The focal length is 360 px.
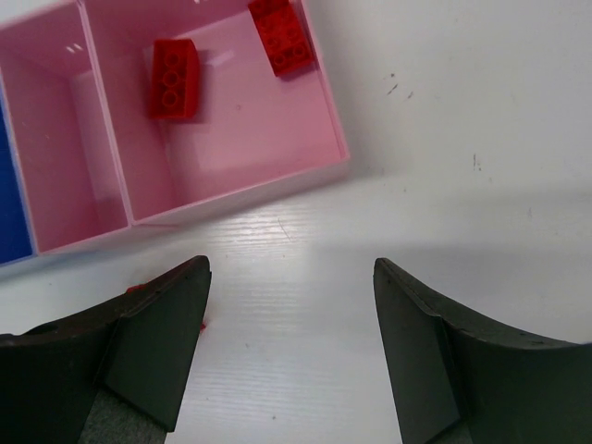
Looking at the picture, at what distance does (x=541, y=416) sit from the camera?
0.049 m

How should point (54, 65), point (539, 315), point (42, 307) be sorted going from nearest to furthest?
1. point (539, 315)
2. point (54, 65)
3. point (42, 307)

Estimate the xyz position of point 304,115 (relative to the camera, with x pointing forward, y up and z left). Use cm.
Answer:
(29.3, 8.4, 0.0)

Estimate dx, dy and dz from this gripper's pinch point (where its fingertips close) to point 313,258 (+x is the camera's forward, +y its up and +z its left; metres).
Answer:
(0.143, -0.012, -0.013)

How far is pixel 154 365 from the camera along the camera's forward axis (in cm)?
9.7

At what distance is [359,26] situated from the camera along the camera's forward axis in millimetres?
293

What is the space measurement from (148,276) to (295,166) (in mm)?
157

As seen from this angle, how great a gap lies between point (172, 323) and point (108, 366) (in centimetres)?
3.5

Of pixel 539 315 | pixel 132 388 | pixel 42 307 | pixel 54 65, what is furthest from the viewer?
pixel 42 307

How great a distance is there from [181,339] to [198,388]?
21.8 cm

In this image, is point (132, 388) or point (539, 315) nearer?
point (132, 388)

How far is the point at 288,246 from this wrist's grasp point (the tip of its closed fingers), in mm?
147

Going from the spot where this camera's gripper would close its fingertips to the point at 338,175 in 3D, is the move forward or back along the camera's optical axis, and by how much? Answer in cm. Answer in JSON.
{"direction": "forward", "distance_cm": 11.9}

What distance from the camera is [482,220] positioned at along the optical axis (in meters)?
0.276

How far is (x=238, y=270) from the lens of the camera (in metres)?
0.301

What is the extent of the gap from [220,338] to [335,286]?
105 mm

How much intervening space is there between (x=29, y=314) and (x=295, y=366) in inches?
9.73

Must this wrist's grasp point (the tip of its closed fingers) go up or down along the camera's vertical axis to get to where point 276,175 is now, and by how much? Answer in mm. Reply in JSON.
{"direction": "up", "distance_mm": 55}

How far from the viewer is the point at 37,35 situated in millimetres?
265

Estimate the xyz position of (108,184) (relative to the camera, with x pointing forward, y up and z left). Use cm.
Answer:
(31.3, 3.0, 17.0)

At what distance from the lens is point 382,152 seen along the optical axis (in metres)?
0.287

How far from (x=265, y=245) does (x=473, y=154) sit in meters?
0.178

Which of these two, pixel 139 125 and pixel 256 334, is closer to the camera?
pixel 139 125

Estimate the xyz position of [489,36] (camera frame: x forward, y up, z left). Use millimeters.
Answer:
(279, 142, -144)

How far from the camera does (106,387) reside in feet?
0.244

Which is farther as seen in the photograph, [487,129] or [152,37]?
[152,37]

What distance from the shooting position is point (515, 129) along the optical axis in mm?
274
